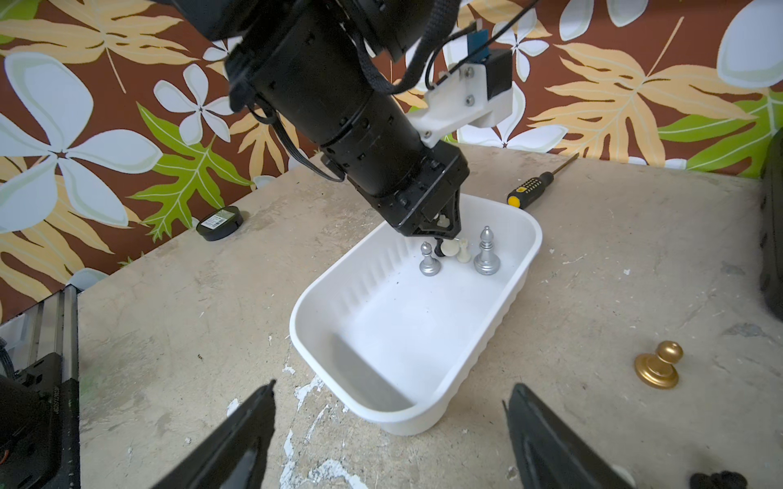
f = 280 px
How far away along the pointing direction is the silver bishop from the gripper fingertips, in mm?
211mm.

do i go right to grab the silver bishop? (Y/N)
Y.

how far ahead along the gripper direction is the gold pawn
[mm]
The gold pawn is 86mm ahead.

State the lateral offset of the gold pawn with respect to the gripper tips. [mm]
I'd say 202mm to the right.

